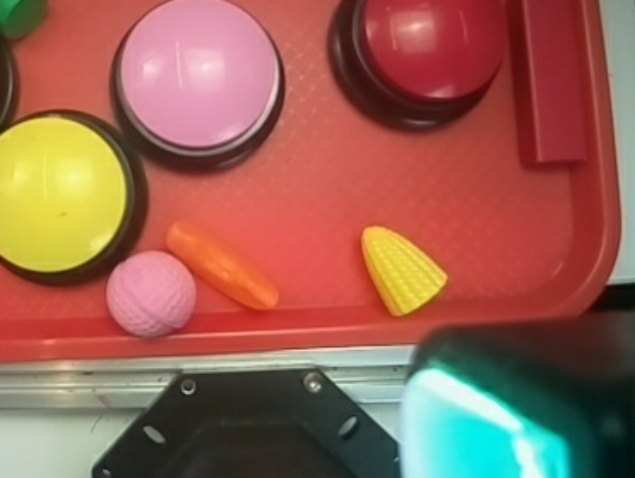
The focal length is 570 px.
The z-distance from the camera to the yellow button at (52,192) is twenty-three centimetres.
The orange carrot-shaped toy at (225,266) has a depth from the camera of twenty-six centimetres.
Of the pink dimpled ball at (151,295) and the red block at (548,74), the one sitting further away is the red block.
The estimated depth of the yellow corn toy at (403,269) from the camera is twenty-eight centimetres.
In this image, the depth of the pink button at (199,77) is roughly twenty-five centimetres.
